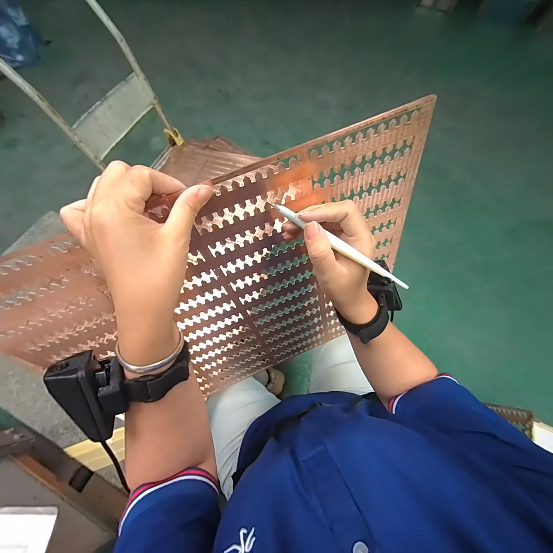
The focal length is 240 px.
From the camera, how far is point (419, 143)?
238mm

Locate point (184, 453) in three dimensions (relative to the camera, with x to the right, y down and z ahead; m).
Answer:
(-0.090, 0.173, 0.232)

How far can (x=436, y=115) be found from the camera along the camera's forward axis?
202.2 centimetres

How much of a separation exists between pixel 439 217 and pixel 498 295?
445 millimetres

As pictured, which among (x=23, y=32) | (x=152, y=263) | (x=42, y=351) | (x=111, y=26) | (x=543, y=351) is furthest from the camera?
(x=23, y=32)

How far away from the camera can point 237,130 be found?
5.255ft

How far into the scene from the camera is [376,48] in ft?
5.343

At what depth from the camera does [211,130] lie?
1.582 meters

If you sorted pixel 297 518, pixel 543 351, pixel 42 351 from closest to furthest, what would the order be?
pixel 297 518 < pixel 42 351 < pixel 543 351

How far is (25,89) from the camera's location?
2.284 ft

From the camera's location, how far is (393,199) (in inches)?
11.09

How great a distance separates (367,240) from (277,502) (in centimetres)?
24.0

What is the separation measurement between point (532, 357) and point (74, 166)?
2.452 metres

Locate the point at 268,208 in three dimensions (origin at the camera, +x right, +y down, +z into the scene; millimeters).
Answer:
(-8, -68, 237)

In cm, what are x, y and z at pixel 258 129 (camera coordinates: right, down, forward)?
(-11.8, -98.1, 159.3)

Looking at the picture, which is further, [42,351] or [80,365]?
[42,351]

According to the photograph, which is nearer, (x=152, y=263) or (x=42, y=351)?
(x=152, y=263)

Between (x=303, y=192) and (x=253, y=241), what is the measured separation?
73mm

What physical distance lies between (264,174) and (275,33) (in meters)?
2.381

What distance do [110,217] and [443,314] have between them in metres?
1.328

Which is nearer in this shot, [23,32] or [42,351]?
[42,351]

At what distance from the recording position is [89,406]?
18.2 centimetres

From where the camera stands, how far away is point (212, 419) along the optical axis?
522mm
